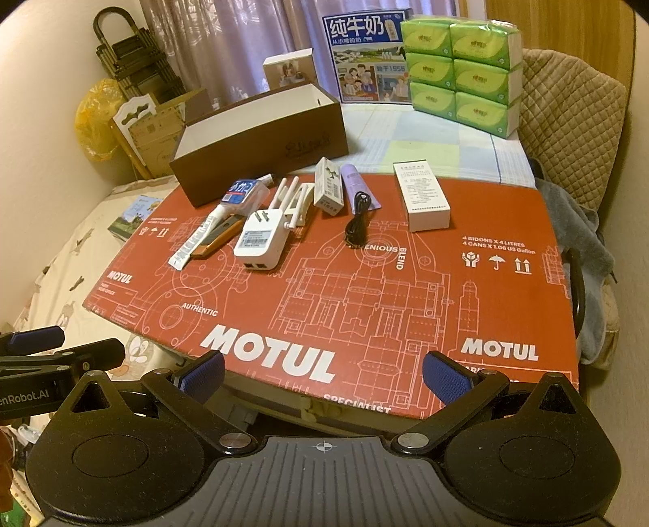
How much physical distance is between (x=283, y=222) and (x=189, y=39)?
1.974 meters

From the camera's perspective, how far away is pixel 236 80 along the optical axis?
63.36 inches

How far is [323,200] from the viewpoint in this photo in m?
0.441

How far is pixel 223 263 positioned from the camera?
447mm

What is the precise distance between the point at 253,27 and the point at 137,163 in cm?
104.5

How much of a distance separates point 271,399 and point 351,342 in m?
0.486

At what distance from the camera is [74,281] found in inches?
40.84

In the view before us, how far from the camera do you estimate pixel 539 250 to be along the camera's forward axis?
1.112 ft

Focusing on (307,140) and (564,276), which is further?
(307,140)

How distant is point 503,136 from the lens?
0.519m

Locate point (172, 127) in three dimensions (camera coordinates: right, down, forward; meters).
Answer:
(-0.722, -0.736, 1.192)

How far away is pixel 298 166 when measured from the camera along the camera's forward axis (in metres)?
0.571

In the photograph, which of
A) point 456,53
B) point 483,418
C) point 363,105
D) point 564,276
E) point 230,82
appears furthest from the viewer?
point 230,82

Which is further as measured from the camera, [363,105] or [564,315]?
[363,105]

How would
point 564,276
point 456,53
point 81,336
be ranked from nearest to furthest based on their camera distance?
point 564,276, point 456,53, point 81,336

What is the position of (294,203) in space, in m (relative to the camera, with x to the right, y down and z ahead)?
(-0.046, -0.124, 0.473)

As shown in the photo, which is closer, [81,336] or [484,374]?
[484,374]

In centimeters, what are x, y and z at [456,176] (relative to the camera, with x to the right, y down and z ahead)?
(23.3, -18.3, 47.3)

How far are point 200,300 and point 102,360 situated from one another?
0.887ft

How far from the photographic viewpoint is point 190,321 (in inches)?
15.31

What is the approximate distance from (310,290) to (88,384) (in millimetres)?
320

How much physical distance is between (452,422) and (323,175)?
460mm

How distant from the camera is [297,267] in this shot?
0.411m
